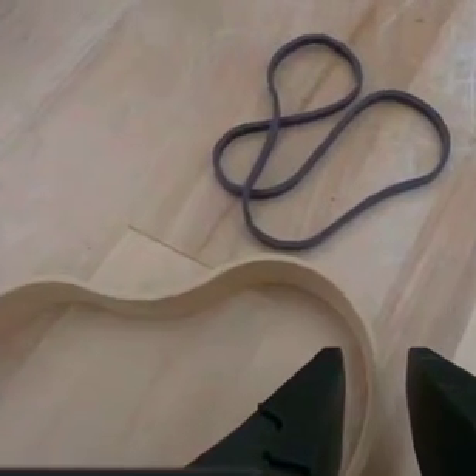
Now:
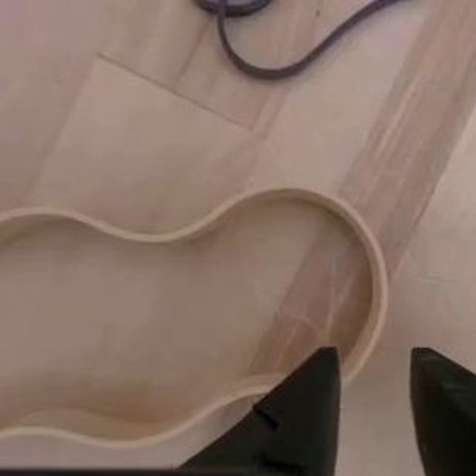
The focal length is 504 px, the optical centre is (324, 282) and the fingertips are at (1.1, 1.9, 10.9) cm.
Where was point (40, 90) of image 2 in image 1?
[67, 249]
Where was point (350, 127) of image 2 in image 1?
[366, 293]
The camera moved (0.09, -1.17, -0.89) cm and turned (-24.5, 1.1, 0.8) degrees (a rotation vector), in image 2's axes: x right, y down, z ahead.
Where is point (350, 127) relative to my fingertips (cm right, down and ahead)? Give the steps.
Match in image 1: (366, 293)
Lens distortion: small
Without the rotation = (366, 293) rotated by (24.5, -1.1, -0.8) degrees = (358, 65)
Parallax in y = 65 - 127 = -62 px
Pixels from centre = 65 - 282 = -217 px
Depth = (focal length * move down - pixels from centre * move ahead) / parallax = (504 * (-1.17) - (-217) * (-0.89)) / (-62) = (-589.68 - 193.13) / (-62) = -782.81 / (-62) = 12.6 cm
Right of the camera = (x - centre x) * depth / focal length = (350 - 324) * 12.6 / 504 = 0.6 cm
Down from the camera = (y - centre y) * depth / focal length = (127 - 282) * 12.6 / 504 = -3.9 cm
From the fingertips = (right, down, depth) - fingertips = (0.6, -3.9, 12.6) - (1.1, 1.9, 10.9) = (-0.5, -5.8, 1.7) cm
Between the fingers? no
